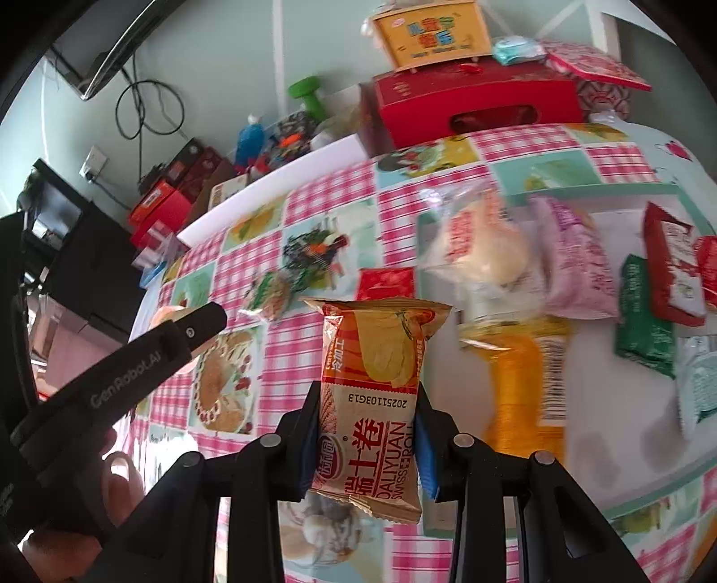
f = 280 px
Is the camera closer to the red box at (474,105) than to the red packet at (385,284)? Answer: no
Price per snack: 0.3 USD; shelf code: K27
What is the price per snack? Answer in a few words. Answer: 0.3 USD
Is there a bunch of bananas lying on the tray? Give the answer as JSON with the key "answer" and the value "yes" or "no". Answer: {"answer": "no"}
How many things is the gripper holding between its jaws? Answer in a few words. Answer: Just one
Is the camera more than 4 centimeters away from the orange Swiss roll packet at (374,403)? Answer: yes
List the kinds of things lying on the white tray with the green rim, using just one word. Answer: Packets
